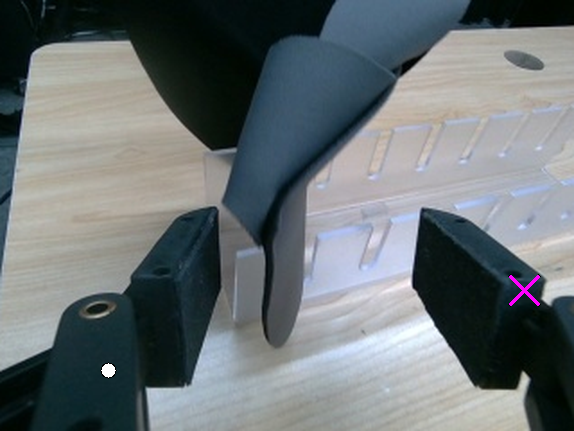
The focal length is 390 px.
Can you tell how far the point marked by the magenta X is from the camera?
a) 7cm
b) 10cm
a)
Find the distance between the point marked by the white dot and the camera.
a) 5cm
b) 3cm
a)
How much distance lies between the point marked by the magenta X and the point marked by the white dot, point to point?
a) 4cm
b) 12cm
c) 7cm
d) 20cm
c)
